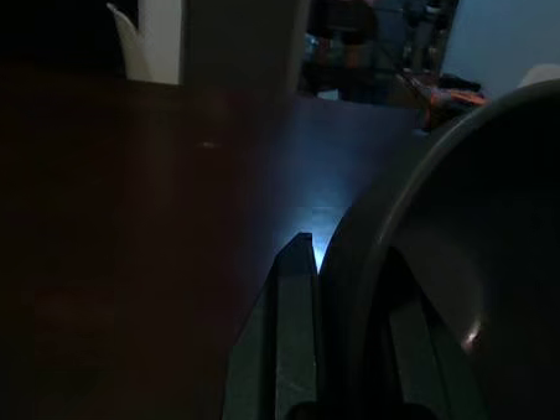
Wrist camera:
How far is the bowl at (x=519, y=260) from where the picture was taken? I need it in centimetres. Round it. Say it as you would aloud.
Answer: thirteen centimetres
How far from the camera would you say pixel (x=480, y=233) is? I need it in centimetres. Round it. Say it as you would aloud.
Answer: thirteen centimetres
For pixel (x=409, y=183) and pixel (x=476, y=271), which is farther from the camera?
Answer: pixel (x=476, y=271)
